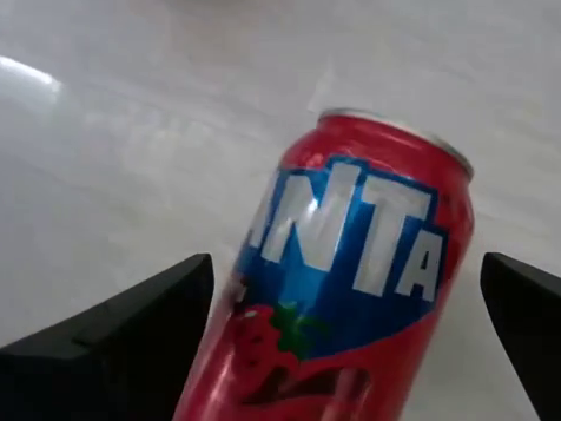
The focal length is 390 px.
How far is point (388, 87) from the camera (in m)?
0.168
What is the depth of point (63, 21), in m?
0.193
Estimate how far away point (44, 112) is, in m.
0.189
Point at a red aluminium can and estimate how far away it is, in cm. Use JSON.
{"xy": [330, 307], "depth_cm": 9.0}
